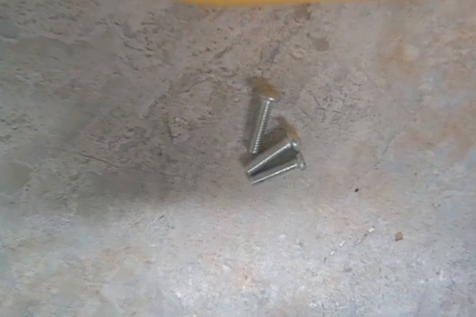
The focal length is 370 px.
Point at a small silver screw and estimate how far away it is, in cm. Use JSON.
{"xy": [294, 163], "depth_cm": 14.4}
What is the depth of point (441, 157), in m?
0.146
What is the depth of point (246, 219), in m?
0.152
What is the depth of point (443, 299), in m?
0.159
